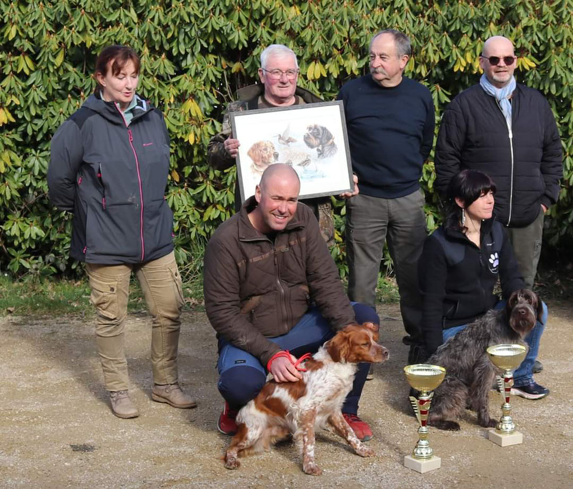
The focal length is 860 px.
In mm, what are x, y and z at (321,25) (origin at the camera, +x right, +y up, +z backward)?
(313, 1975, -7762)

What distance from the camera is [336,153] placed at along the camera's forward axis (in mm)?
5867

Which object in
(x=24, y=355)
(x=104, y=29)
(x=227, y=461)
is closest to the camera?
(x=227, y=461)

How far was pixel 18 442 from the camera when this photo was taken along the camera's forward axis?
496 centimetres

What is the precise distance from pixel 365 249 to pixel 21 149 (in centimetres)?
398

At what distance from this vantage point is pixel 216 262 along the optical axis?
482 cm

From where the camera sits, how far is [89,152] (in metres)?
5.13

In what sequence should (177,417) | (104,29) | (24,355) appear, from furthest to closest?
(104,29) → (24,355) → (177,417)

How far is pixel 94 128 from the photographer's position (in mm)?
5137

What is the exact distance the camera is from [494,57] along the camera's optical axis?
233 inches

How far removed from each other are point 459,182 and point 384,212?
774mm

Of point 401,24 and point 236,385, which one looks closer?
point 236,385

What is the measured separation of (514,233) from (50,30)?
4.58 meters

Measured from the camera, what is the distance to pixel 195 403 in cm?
555

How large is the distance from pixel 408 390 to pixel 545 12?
152 inches

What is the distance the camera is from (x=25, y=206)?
8.46m

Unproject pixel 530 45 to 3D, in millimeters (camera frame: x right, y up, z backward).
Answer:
(2172, 1771, -7664)

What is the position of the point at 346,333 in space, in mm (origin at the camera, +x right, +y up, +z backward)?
(323, -478, -4598)

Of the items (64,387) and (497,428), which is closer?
(497,428)

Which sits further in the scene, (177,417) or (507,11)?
(507,11)

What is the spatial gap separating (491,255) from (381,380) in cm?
121

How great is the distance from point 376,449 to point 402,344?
2.19 meters

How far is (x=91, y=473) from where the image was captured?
4.53 m
